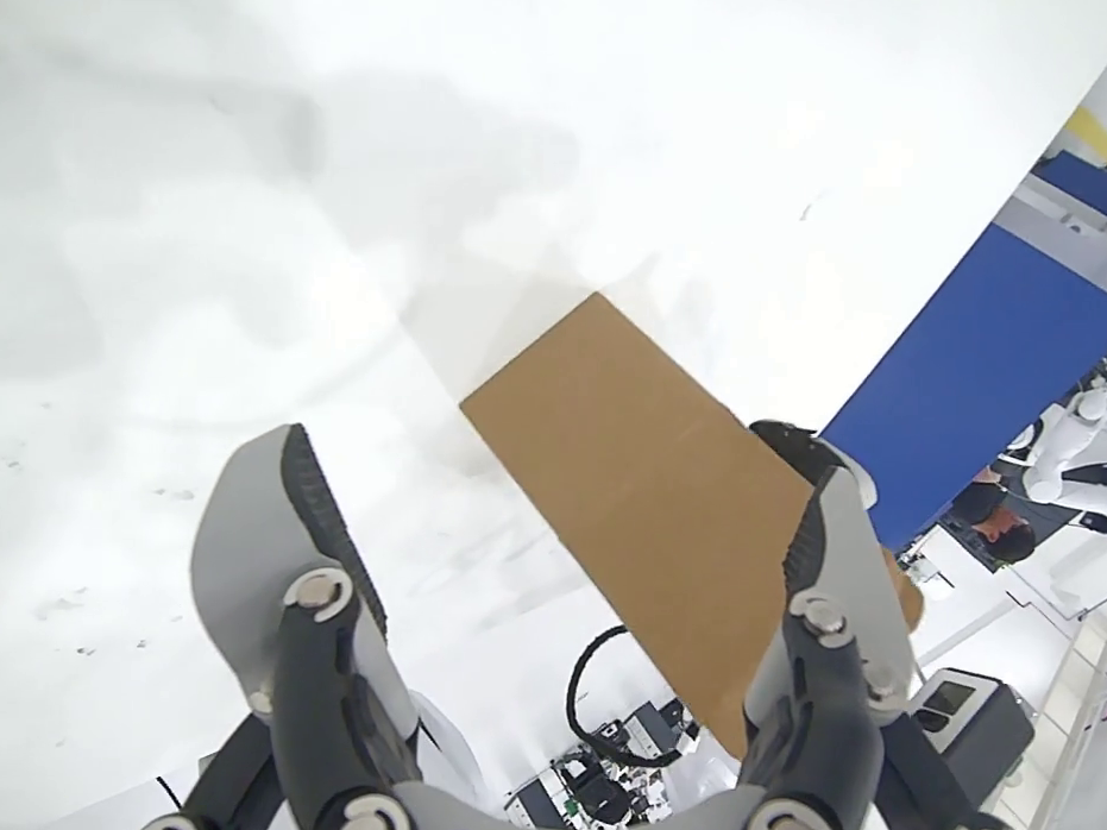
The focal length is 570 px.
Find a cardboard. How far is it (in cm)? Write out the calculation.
Pixel: (668, 503)
Edges: (592, 581), (768, 448)
Apparent span = √((768 - 592)² + (581 - 448)²) = 221 px
Real span ≈ 8.0 cm
Distance from the camera = focal length × real span / apparent span = 570 × 8.0 / 221 = 20.6 cm
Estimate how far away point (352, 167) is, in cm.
15.5
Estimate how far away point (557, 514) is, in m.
0.220
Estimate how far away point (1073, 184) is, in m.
2.159
